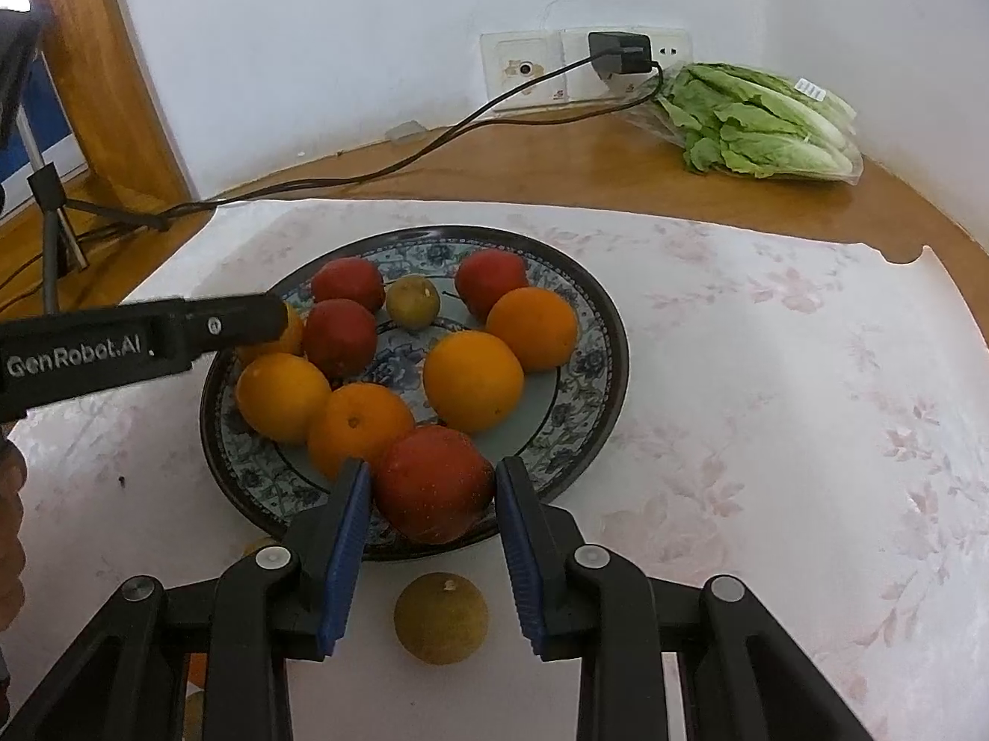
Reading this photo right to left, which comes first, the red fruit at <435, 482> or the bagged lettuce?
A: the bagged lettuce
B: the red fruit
A

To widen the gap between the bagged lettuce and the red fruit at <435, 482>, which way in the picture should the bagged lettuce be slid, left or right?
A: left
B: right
B

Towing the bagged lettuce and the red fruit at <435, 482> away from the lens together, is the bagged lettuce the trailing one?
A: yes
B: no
B

